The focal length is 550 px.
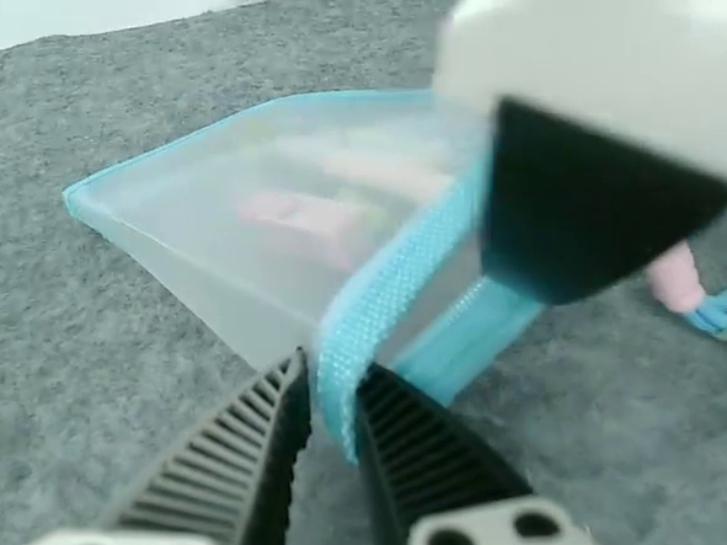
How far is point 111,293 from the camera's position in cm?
24.1

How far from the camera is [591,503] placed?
0.574 feet

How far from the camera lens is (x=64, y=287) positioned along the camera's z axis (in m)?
0.245

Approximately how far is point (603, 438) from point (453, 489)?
0.415ft

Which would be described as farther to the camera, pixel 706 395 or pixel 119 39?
pixel 119 39

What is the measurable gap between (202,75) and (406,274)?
293mm

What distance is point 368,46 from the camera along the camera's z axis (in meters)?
0.370

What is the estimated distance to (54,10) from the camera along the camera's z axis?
38.1 cm

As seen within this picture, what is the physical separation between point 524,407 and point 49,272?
8.25 inches

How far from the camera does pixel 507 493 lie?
0.261 ft

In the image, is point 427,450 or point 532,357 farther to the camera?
point 532,357

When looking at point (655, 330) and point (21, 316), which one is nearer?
point (655, 330)

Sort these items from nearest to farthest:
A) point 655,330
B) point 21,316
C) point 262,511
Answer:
point 262,511, point 655,330, point 21,316

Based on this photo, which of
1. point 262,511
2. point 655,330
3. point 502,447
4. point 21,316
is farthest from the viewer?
point 21,316

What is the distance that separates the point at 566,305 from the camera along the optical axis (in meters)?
0.221

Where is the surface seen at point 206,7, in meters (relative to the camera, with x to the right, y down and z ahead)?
(-0.115, -0.194, 0.410)

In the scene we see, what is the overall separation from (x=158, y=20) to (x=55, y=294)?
0.251m

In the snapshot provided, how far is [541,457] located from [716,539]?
5.5 centimetres

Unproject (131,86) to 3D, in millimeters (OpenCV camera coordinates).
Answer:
(-144, -115, 347)

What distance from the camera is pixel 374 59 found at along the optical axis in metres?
0.358

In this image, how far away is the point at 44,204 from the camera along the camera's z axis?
0.917 feet

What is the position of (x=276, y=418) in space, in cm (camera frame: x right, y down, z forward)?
(-1.5, 2.6, 9.9)

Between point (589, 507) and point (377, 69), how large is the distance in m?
0.275
